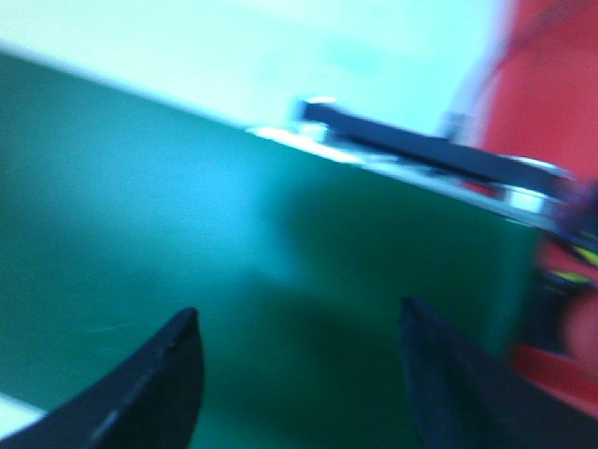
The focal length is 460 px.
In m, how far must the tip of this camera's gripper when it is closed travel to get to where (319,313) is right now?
0.076

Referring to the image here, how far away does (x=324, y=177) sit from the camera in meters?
0.190

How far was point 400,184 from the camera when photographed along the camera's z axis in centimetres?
18.9

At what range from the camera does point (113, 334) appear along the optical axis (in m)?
0.193

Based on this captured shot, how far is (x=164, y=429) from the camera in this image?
0.085 metres

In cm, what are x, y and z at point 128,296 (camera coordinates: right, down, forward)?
(-7.0, 3.5, 19.2)

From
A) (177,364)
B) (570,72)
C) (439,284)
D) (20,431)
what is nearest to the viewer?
(20,431)

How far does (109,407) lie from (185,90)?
216 millimetres

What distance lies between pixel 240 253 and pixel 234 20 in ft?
0.474

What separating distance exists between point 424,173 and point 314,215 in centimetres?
5.2

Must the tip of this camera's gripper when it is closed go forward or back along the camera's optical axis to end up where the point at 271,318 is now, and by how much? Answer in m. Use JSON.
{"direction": "forward", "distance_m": 0.075}

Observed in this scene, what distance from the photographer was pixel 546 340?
0.726 ft

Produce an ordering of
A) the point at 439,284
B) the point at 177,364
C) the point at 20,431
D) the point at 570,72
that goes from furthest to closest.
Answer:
1. the point at 570,72
2. the point at 439,284
3. the point at 177,364
4. the point at 20,431

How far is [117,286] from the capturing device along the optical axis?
0.630 ft

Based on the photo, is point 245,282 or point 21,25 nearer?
point 245,282

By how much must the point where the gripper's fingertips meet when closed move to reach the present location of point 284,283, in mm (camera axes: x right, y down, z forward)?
(-8, -3, 75)

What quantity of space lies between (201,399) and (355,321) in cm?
9.6

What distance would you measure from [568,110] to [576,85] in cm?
1.5

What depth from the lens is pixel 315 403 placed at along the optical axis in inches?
7.57

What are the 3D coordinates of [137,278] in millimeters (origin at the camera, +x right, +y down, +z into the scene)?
(-66, 27, 192)

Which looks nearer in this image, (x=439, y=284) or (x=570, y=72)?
(x=439, y=284)

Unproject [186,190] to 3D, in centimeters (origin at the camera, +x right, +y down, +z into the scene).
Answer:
(-4.5, -1.0, 19.1)

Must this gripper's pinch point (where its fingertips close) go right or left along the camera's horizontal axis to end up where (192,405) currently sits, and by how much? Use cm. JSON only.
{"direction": "left", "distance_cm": 2.6}

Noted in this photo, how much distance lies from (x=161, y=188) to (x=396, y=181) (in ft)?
0.319

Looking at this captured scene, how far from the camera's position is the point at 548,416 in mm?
66

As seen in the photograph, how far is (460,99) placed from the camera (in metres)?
0.260

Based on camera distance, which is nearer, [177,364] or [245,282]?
[177,364]
